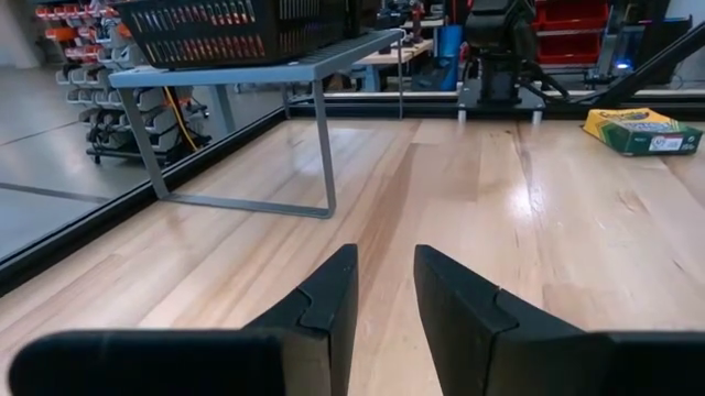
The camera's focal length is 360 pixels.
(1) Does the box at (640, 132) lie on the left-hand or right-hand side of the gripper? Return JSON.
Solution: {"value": "right"}
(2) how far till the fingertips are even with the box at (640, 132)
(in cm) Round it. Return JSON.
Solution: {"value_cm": 29}
